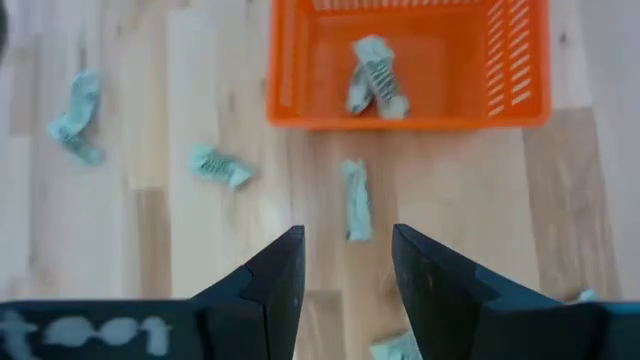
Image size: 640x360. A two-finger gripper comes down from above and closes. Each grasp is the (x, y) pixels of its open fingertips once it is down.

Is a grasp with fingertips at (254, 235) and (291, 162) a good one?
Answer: No

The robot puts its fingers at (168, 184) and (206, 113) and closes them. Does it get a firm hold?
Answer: No

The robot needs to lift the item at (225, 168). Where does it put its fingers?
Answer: [[207, 193], [232, 143]]

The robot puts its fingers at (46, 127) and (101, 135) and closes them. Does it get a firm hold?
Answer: Yes

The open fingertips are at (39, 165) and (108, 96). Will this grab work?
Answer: No

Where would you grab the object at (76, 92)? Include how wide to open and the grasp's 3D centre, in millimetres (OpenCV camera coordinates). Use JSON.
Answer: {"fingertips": [[44, 119], [107, 115]], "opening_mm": 62, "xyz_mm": [-210, -56, 272]}

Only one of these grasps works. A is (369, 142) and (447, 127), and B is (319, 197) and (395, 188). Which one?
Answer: B

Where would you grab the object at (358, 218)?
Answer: [[331, 200], [385, 196]]

